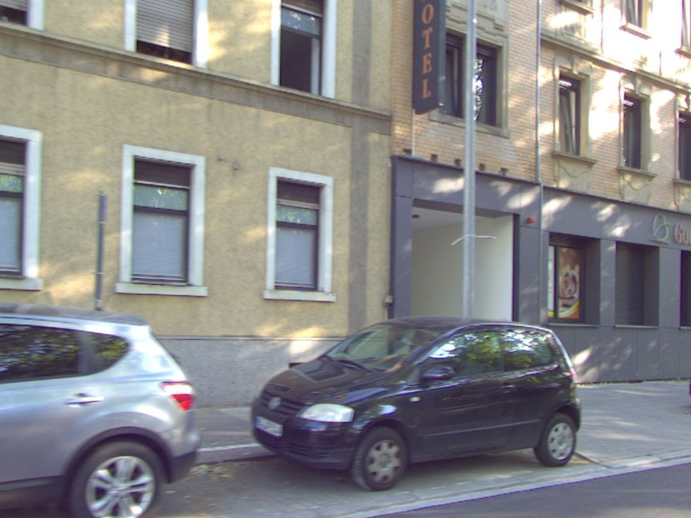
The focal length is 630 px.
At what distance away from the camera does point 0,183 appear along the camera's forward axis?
811 cm

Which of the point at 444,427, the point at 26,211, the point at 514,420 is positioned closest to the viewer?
the point at 444,427

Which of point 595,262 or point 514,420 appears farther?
point 595,262

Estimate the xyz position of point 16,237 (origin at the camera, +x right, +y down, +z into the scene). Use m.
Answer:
(-4.56, -0.32, 8.20)

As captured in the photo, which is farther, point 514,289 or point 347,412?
point 514,289

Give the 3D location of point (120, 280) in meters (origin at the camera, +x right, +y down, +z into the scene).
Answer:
(-3.27, 0.29, 8.76)

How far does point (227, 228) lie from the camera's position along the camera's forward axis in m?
9.95

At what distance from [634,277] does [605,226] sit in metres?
2.24

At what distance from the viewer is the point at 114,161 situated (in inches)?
351

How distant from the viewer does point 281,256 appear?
35.8ft

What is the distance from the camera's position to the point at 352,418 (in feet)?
18.3

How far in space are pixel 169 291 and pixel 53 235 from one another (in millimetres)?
1869

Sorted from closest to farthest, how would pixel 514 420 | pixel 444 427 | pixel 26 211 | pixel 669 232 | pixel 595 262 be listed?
pixel 444 427 → pixel 514 420 → pixel 26 211 → pixel 595 262 → pixel 669 232

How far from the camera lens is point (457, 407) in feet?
21.0

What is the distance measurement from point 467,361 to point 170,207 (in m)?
5.08

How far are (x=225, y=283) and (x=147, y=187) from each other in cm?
188

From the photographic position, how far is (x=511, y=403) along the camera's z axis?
22.6 feet

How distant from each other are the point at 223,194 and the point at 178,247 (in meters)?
1.10

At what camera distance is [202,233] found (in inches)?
382

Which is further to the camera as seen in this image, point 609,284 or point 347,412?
point 609,284

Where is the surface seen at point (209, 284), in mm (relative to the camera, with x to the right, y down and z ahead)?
(-2145, 382, 9679)

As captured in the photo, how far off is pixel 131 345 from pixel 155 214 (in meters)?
5.32

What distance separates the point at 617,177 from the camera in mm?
16819
